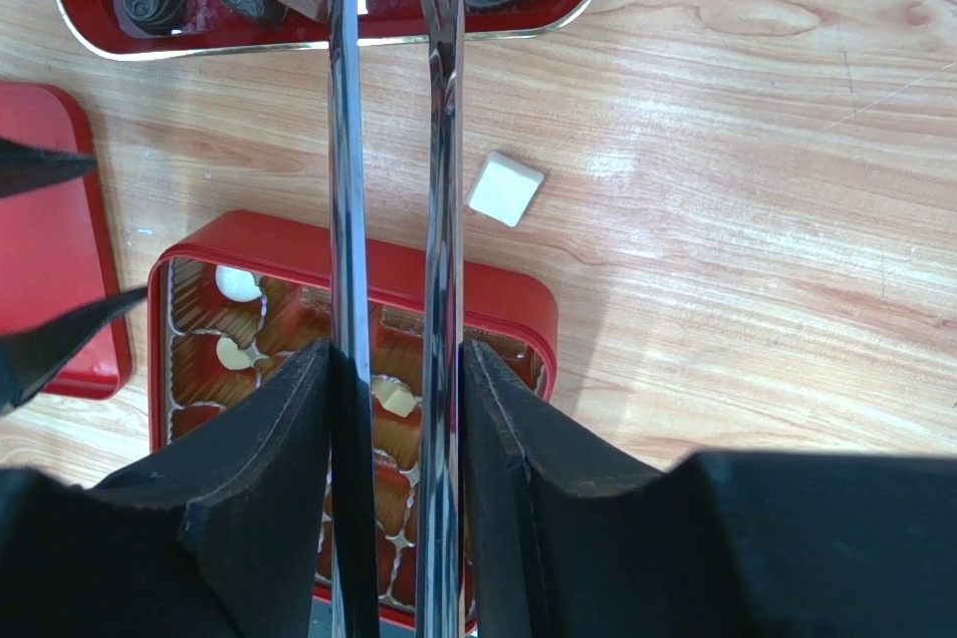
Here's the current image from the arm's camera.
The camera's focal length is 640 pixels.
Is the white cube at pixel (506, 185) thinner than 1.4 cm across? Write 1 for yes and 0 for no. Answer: 0
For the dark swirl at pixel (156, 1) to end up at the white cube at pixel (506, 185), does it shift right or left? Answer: right
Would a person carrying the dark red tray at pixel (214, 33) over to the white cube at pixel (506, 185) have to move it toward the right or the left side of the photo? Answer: right
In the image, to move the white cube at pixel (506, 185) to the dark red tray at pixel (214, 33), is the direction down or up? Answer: up
